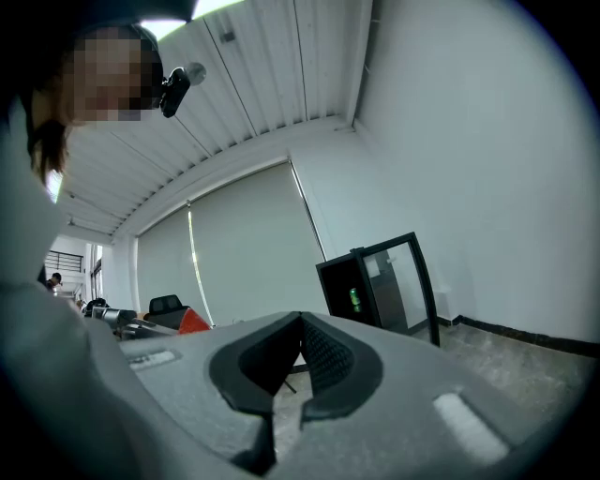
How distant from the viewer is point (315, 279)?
60.58 inches

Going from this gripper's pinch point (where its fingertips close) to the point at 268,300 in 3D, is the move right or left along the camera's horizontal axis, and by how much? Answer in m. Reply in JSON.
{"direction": "left", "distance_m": 0.368}

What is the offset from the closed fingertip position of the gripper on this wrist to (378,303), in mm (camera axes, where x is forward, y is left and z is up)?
(511, -390, -264)

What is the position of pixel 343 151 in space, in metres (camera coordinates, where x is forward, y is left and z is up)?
(1.624, -0.551, 1.142)

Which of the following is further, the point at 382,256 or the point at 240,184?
the point at 240,184

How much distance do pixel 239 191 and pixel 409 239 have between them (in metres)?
1.99

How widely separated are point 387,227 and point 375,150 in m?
1.01

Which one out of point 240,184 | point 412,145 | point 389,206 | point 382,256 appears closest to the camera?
point 382,256

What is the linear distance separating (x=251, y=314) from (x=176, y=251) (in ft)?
5.01

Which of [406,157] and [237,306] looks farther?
[237,306]

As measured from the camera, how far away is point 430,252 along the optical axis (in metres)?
1.15

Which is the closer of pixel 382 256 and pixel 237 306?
pixel 382 256

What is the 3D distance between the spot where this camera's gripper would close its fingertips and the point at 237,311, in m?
1.83

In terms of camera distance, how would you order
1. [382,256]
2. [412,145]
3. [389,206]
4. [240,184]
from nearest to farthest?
[382,256] → [412,145] → [389,206] → [240,184]

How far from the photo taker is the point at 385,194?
1458mm

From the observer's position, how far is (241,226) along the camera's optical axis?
1.74 metres

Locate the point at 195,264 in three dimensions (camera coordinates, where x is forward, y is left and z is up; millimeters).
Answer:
(1702, 1479, -356)

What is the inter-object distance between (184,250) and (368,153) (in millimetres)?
2956

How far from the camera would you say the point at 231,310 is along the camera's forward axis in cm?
154.7

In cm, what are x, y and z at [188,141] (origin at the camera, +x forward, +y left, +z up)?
(135.9, 149.0, 130.8)

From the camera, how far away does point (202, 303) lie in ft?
5.28

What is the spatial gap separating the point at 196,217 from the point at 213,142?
1.10 meters

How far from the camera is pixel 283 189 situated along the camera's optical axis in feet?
5.86

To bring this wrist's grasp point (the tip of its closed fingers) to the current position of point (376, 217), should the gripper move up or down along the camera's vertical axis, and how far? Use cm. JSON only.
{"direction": "up", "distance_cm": 29.6}

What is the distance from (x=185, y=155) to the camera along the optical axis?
150.9 centimetres

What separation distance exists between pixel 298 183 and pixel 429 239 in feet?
5.42

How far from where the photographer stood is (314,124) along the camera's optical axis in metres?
1.66
